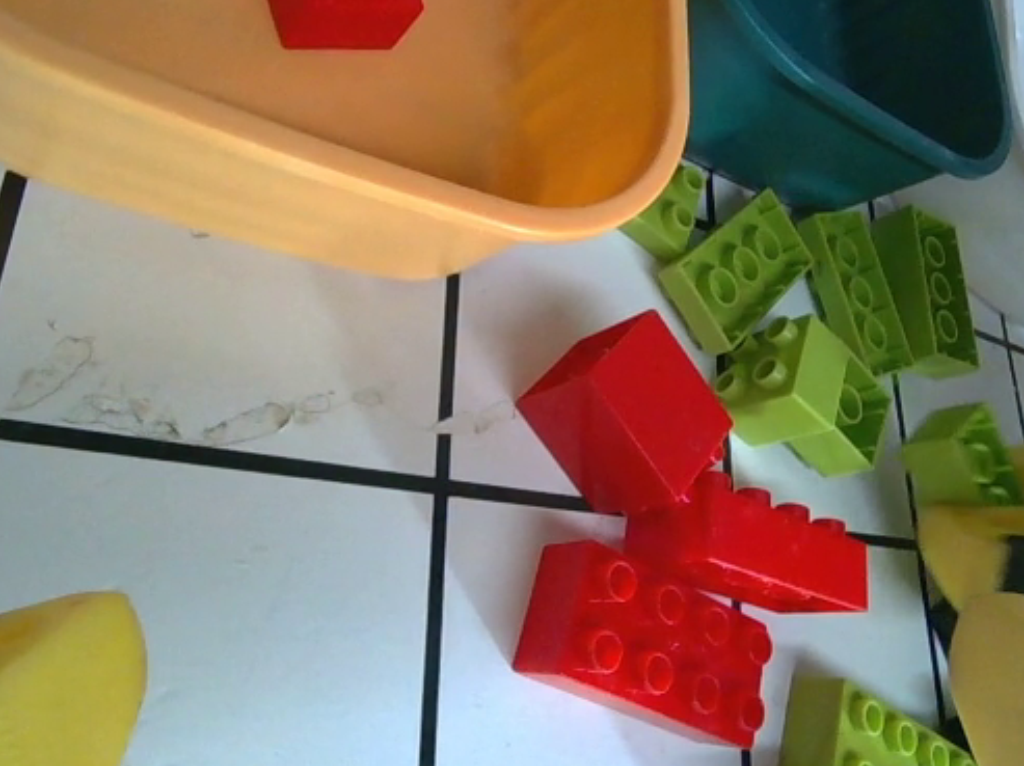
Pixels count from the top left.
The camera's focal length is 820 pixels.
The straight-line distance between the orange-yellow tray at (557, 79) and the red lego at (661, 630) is 14.4 cm.
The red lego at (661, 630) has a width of 3.0 cm.
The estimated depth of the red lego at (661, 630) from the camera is 19.8 cm.
